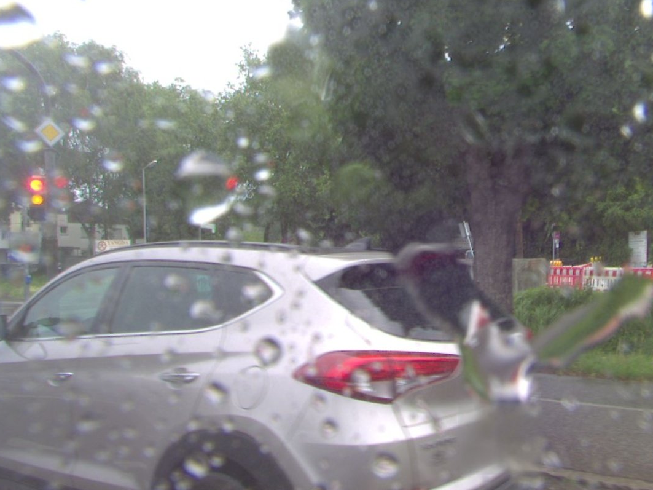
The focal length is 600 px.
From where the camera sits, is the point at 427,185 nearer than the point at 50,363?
No

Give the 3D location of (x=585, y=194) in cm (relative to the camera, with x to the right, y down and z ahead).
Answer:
(336, -64, 746)

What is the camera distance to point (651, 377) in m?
6.93

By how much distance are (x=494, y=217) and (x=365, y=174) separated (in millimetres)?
2101

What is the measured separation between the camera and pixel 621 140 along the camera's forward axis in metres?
7.23

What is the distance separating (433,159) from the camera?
27.1 ft

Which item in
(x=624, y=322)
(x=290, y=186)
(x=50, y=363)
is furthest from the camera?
(x=290, y=186)

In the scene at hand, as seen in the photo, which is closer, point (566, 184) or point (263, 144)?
point (566, 184)

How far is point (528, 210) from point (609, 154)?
9.86 feet

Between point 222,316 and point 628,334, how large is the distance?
1234 centimetres

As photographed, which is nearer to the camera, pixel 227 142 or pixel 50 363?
pixel 50 363

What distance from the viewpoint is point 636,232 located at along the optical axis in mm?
30391

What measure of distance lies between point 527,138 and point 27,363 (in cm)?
652

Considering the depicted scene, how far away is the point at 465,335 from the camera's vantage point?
2553mm

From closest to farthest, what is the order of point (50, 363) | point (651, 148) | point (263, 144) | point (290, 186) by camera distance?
point (50, 363)
point (651, 148)
point (290, 186)
point (263, 144)

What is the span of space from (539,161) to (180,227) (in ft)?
128

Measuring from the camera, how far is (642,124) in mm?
7139

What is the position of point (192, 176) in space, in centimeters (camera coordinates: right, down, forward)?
(-905, -454, 4418)

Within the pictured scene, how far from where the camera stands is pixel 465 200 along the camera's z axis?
30.3 feet

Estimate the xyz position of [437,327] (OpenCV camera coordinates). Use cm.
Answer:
(47, 34, 251)

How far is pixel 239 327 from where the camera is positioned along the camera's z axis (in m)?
2.68

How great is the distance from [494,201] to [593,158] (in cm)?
154

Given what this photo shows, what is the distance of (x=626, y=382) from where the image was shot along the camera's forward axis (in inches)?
274
